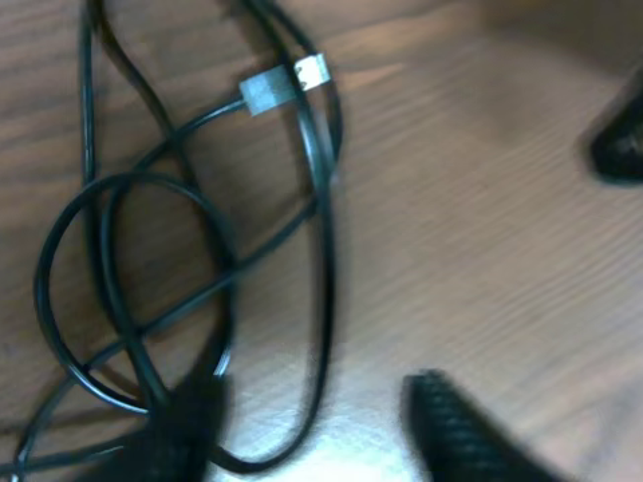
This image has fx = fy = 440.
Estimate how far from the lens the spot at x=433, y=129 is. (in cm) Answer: ~19.6 centimetres
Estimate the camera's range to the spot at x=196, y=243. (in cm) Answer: ~16.9 centimetres
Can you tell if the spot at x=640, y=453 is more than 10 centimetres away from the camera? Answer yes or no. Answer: Yes
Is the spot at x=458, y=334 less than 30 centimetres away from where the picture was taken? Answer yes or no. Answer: Yes
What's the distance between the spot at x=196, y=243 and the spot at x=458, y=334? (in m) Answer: ~0.114 metres
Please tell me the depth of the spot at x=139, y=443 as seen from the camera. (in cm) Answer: ~6.2 centimetres
